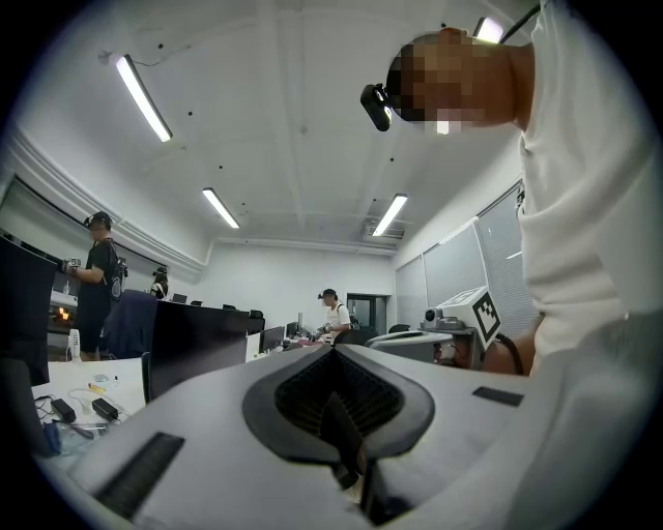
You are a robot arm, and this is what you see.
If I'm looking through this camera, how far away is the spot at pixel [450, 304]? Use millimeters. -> 194 mm.
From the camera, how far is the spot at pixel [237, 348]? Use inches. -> 28.5 in.
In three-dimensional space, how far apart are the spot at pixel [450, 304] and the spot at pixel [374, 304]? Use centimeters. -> 415.5 cm.
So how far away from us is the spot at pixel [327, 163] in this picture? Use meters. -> 2.366 m.
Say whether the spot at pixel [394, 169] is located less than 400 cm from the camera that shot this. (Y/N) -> Y.
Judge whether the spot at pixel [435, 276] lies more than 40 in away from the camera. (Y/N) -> Y.
